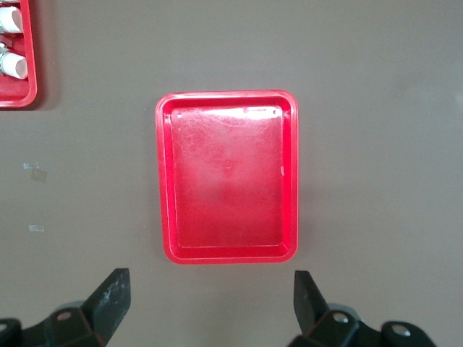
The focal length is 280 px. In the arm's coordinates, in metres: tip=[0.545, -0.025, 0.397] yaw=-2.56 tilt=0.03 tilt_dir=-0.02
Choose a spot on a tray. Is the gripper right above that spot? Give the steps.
Tray: at (227, 144)
Spot straight below the gripper: (230, 183)
Gap right in the picture ≈ -0.005 m
Gap up in the picture ≈ 0.080 m
Picture right, in the arm's axes = (cos(yaw), sin(yaw)) = (cos(-2.56), sin(-2.56)) = (-0.836, -0.549)
Picture up, in the arm's axes = (-sin(yaw), cos(yaw)) = (0.549, -0.836)
Move = gap right × picture right + gap up × picture up = -0.005 × (-0.836, -0.549) + 0.080 × (0.549, -0.836) = (0.048, -0.064) m
Target = tip + move = (0.545, -0.025) + (0.048, -0.064) = (0.593, -0.089) m
Distance to move = √(0.048² + (-0.064)²) = 0.080 m
Lined up (within 0.02 m)? 0.080 ≥ 0.02, so no
